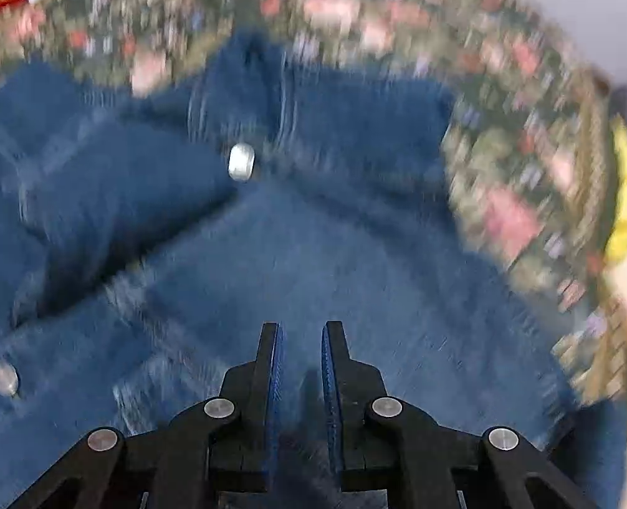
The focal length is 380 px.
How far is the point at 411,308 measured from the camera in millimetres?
202

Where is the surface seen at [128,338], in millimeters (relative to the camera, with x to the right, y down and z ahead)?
(-92, 43, 173)

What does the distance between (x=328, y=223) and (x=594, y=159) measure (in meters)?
0.327

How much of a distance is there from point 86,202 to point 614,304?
404mm

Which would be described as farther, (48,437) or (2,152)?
(2,152)

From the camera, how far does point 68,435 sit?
0.464 ft

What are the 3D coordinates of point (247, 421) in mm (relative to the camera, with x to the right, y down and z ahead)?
(-14, 36, 76)

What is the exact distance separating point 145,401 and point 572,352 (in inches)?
9.91

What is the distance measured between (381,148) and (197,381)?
0.560ft

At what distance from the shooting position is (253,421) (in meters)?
0.075

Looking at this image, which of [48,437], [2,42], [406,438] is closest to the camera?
[406,438]

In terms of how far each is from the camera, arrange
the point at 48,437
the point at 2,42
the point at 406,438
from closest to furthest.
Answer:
the point at 406,438 → the point at 48,437 → the point at 2,42

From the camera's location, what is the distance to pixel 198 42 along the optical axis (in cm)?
30.4

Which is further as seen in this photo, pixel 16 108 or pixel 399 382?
pixel 16 108

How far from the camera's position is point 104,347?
16.8 centimetres

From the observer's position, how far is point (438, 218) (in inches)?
8.79

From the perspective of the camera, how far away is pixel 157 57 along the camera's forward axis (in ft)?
1.020

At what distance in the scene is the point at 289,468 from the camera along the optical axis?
0.147m

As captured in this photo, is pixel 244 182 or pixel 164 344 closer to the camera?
pixel 164 344

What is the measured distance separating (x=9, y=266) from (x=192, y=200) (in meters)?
0.147

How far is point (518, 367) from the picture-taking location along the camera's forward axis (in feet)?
0.618

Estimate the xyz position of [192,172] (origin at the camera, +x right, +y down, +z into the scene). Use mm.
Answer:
(-83, -55, 248)

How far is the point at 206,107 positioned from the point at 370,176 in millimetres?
127
